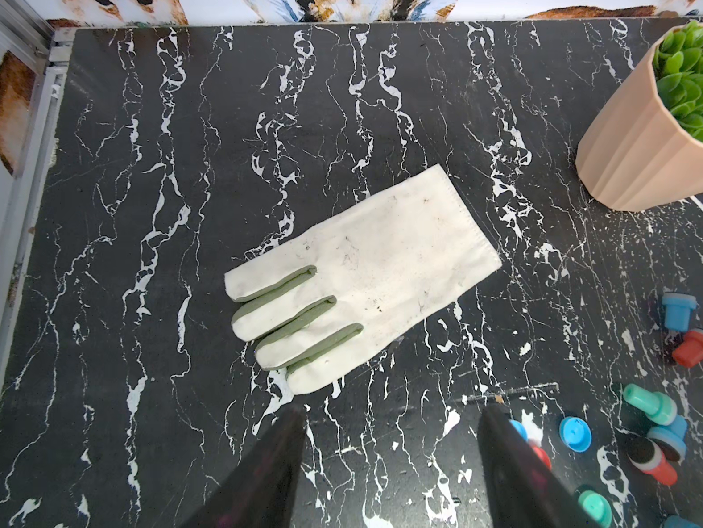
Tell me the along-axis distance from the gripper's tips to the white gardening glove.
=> 19.5 cm
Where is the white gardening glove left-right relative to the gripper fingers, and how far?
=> left by 2.9 cm
